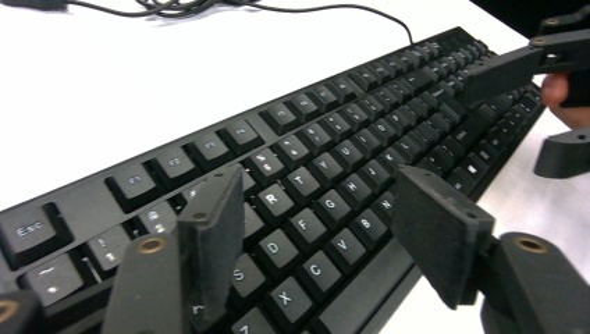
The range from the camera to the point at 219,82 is 0.209 m.
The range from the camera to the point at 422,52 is 0.274 m.
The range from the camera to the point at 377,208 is 0.161 m.
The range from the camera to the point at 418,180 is 0.089 m.
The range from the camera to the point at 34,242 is 0.106 m.
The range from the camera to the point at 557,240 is 0.217 m.
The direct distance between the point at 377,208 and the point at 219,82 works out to 0.135 m.
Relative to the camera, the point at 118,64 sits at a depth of 0.192 m.
